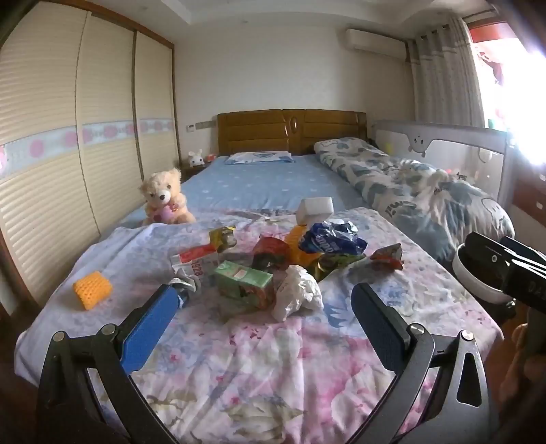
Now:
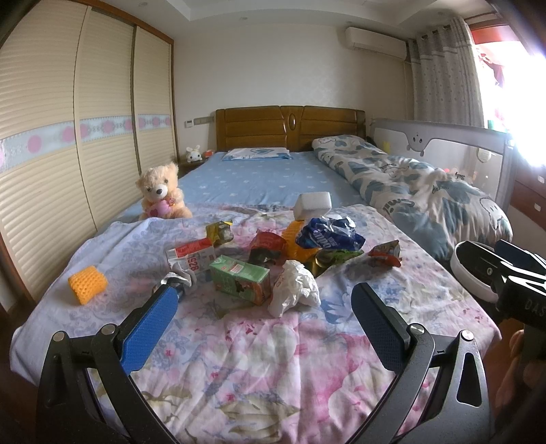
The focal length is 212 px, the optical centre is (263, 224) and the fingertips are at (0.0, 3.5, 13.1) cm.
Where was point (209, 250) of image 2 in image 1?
[213, 256]
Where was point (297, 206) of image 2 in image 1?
[299, 210]
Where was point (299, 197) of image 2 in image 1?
[302, 202]
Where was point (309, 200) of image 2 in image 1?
[311, 206]
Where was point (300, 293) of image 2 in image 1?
[303, 298]
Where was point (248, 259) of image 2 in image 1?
[251, 264]
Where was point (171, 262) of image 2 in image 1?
[175, 268]
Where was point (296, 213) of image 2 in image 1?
[298, 218]
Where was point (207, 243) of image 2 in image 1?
[211, 249]
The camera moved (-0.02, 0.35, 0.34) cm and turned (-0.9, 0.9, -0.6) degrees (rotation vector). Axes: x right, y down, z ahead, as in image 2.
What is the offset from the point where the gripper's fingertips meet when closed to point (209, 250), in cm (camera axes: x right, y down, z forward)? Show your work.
In image 1: (213, 256)
Lens distortion: small
With the camera's turn undone = (213, 256) rotated by (0.9, -0.9, 0.6) degrees = (209, 252)
Disparity in y = 252 - 250 = 2 px, too small to triangulate
Depth by eye ≈ 35.0 cm
Right of the camera ≈ -9.2 cm
Down from the camera ≈ 4.4 cm
Offset = (right, down, depth) - fingertips = (-9.2, 4.4, 35.0) - (0.0, 3.5, 13.1) = (-9.2, 0.9, 21.9) cm
Is that point where the fingertips would close? no
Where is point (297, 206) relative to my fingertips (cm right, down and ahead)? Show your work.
In image 1: (299, 210)
Lens distortion: small
With the camera's turn undone = (299, 210) rotated by (0.9, -0.9, 0.6) degrees = (296, 207)
Disparity in x = 296 - 297 = -1 px, too small to triangulate
Depth by eye ≈ 34.6 cm
Right of the camera = (x - centre x) · depth / focal length = (297 - 263) · 34.6 / 212 = 5.5 cm
Down from the camera = (y - centre y) · depth / focal length = (206 - 224) · 34.6 / 212 = -2.9 cm
Offset = (right, down, depth) - fingertips = (5.5, -2.9, 34.6) - (0.0, 3.5, 13.1) = (5.5, -6.4, 21.5) cm
Is that point where the fingertips would close? no
